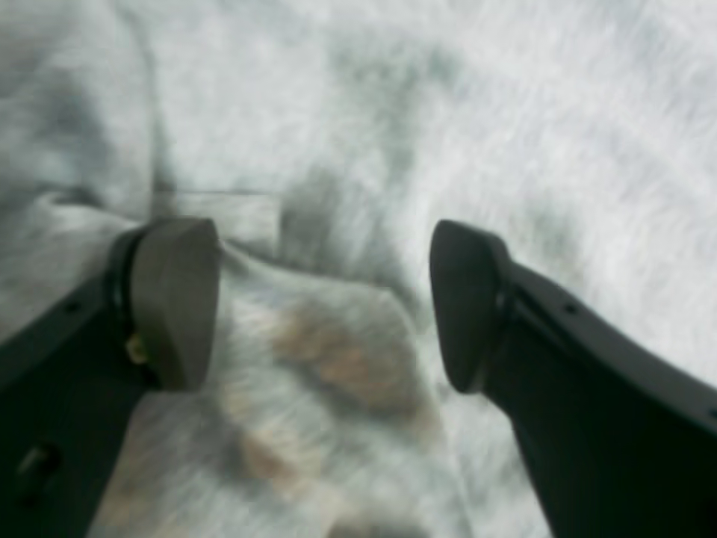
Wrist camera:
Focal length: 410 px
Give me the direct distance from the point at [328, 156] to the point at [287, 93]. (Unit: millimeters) It comes to 25 millimeters.
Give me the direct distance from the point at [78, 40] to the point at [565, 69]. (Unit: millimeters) It comes to 160 millimeters.
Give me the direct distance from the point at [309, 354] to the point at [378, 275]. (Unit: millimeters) It comes to 34 millimeters.
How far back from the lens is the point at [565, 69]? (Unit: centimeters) It's 14.8 centimeters away.
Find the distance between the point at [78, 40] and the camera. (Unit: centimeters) Around 11.7 centimeters.
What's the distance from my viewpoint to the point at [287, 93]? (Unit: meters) I'd estimate 0.132 meters.
